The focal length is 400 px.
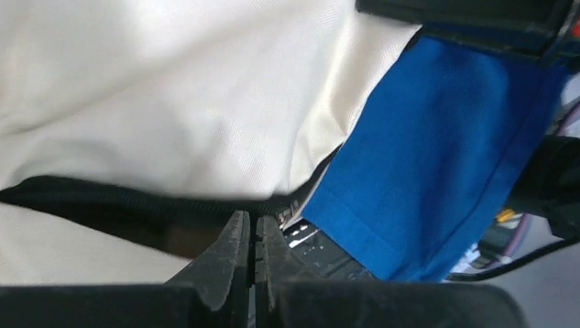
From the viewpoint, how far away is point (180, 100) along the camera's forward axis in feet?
0.53

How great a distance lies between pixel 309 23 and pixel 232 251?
0.388 ft

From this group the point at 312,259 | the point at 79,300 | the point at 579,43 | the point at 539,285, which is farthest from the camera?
the point at 539,285

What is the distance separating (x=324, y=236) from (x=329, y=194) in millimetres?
34

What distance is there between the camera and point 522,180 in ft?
0.97

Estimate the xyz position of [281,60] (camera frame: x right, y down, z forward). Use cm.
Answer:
(-0.4, -4.6, 17.8)

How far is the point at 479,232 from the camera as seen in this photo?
0.28m

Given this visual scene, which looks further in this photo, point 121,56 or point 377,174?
point 377,174

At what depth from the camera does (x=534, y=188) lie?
0.29 m

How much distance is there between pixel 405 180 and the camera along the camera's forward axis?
303 millimetres

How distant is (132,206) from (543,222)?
40.3 centimetres

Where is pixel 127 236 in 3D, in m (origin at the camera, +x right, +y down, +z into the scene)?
(-0.075, 0.034, 0.177)

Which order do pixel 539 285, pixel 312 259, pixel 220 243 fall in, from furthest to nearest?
pixel 539 285, pixel 312 259, pixel 220 243

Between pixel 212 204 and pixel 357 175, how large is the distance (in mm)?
139

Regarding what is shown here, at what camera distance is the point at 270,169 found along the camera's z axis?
0.595 ft

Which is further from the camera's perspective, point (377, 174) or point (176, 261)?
point (377, 174)

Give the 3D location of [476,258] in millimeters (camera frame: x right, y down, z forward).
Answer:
(171, 88, 377)

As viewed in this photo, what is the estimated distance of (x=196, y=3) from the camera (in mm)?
157

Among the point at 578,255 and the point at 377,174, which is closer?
the point at 377,174

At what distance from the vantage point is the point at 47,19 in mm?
138

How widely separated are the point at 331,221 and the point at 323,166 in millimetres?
87

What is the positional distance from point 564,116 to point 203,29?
1.151 ft

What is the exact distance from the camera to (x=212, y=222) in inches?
7.10
